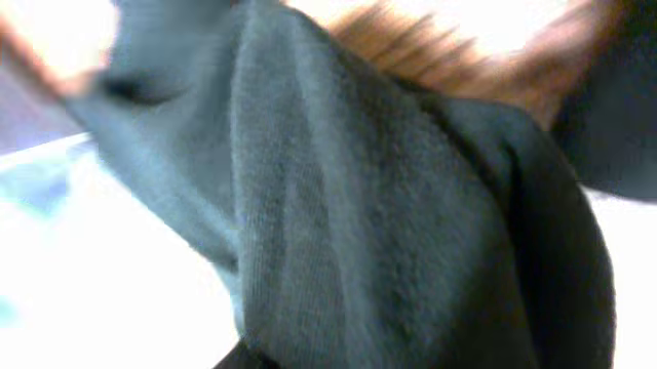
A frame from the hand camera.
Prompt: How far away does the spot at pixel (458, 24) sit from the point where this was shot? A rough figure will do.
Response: 8 cm.

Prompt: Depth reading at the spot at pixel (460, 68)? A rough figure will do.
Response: 8 cm.

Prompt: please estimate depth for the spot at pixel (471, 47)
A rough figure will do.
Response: 8 cm.

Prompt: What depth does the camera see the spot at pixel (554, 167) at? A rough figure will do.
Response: 8 cm.

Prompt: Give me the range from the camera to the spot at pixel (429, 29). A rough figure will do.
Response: 8 cm.

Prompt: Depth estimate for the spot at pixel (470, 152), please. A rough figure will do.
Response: 8 cm.

